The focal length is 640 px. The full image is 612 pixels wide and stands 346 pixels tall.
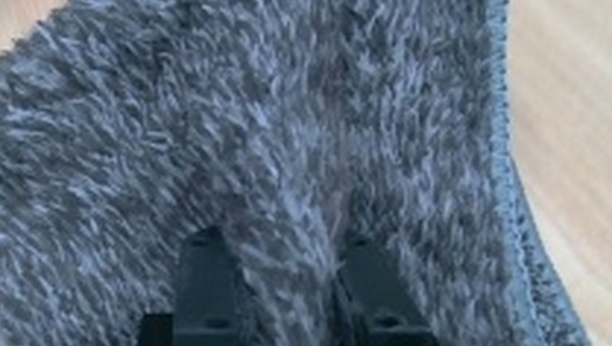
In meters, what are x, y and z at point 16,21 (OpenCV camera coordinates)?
(-0.080, -0.042, 0.171)

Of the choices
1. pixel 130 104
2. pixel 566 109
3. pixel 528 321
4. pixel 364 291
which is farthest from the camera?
pixel 566 109

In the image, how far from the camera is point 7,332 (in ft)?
0.31

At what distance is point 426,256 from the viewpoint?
4.51 inches

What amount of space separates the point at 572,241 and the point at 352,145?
0.220 ft

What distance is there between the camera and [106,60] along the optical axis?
0.450 ft

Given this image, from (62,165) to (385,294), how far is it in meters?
0.07

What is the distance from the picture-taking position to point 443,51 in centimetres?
15.1

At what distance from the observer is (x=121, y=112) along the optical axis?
0.13 metres

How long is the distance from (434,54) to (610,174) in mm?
62

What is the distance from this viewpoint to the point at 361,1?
0.15 metres

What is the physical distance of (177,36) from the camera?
0.14 m

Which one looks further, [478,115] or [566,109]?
[566,109]

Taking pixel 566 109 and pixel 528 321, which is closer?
pixel 528 321

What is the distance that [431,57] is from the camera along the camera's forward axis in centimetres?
14.9

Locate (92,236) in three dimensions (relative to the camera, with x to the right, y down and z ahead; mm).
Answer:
(-38, 11, 110)

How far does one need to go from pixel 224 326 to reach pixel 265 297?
12 millimetres

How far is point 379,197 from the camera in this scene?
121mm

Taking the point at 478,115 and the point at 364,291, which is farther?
the point at 478,115

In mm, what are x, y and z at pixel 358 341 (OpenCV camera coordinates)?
(6, 21, 77)

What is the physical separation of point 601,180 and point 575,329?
6.3cm

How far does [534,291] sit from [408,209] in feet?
0.10

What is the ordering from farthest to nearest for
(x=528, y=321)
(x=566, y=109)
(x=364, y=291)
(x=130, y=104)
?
(x=566, y=109)
(x=130, y=104)
(x=528, y=321)
(x=364, y=291)
